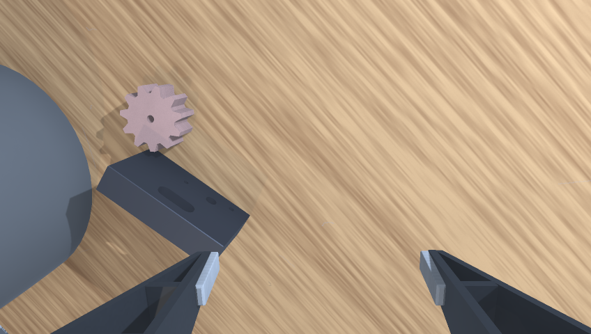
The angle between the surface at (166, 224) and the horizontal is 0°.
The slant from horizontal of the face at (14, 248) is 90°.
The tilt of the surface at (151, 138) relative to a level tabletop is 0°.
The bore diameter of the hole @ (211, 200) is 1.0 cm.
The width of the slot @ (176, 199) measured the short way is 1.3 cm.
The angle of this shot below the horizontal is 71°.
